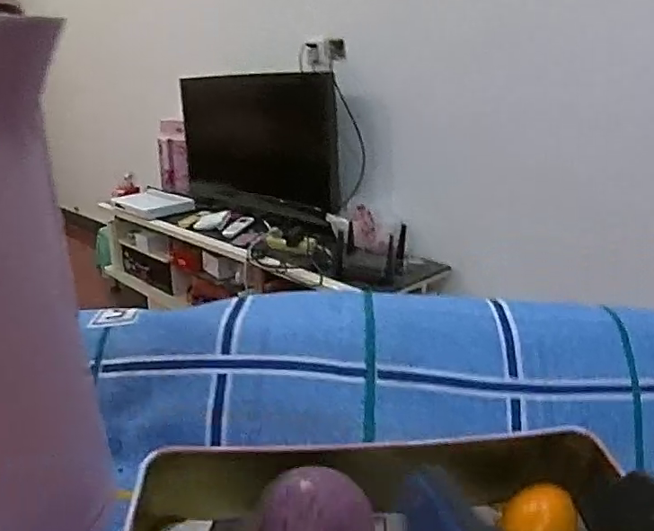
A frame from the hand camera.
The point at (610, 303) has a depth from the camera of 129 cm.
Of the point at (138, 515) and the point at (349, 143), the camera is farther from the point at (349, 143).
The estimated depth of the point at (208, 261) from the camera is 192 cm.
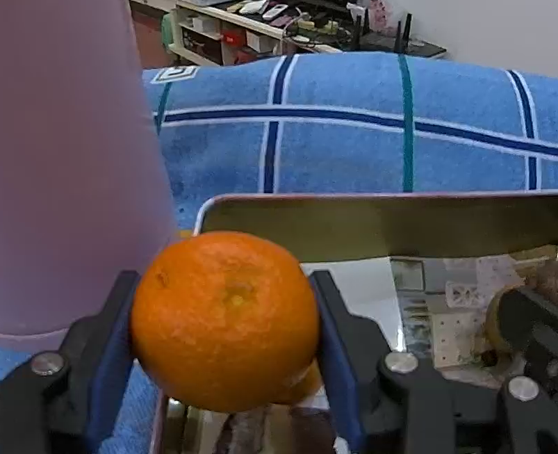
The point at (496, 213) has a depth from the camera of 18 cm.
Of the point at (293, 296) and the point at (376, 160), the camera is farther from the point at (376, 160).
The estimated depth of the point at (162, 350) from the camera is 9 cm.
